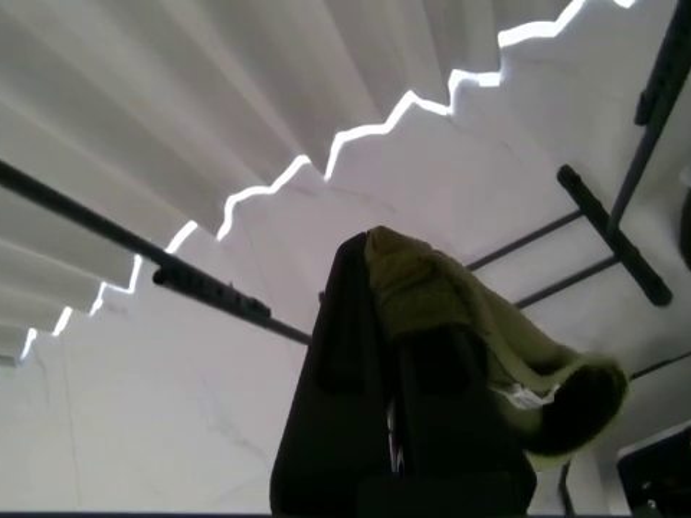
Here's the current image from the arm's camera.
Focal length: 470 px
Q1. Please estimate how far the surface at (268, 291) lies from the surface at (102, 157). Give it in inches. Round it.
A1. 23 inches

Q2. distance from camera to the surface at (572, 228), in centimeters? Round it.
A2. 117 centimeters

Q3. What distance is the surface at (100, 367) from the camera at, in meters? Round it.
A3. 1.52 meters

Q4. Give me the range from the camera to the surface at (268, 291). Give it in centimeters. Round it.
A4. 141 centimeters

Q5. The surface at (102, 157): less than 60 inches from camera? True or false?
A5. true

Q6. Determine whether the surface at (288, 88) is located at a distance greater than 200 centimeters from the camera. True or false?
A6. false

